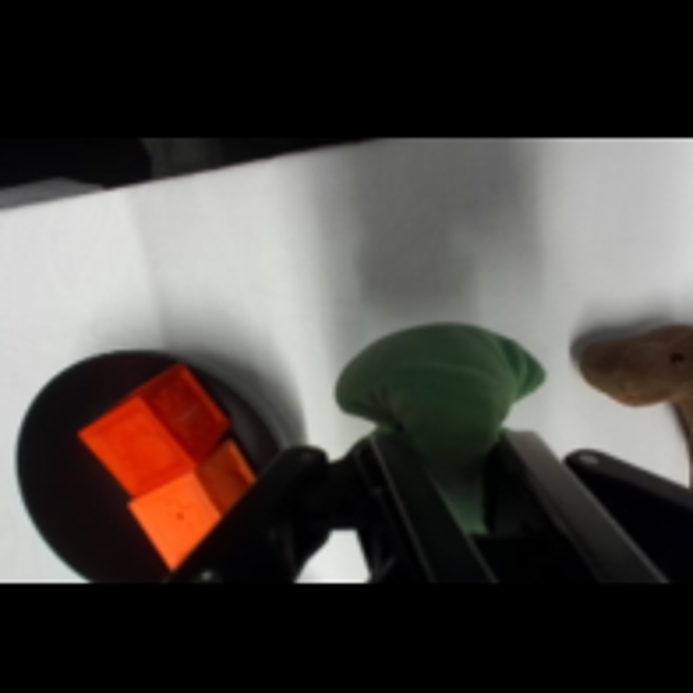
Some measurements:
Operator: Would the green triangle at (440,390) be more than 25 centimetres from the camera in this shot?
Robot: nope
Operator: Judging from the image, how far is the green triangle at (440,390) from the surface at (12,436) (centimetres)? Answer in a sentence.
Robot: The surface at (12,436) lies at a distance from the green triangle at (440,390) of about 36.2 centimetres.
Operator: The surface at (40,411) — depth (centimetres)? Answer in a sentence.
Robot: From the lens, the surface at (40,411) is about 26.4 centimetres away.
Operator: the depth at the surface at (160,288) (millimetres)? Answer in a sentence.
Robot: The range from the camera to the surface at (160,288) is 304 millimetres.
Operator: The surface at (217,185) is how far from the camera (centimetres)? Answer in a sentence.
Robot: The distance from the camera to the surface at (217,185) is 28.7 centimetres.
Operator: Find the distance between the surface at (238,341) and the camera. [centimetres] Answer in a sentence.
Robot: The depth of the surface at (238,341) is 30.7 centimetres.
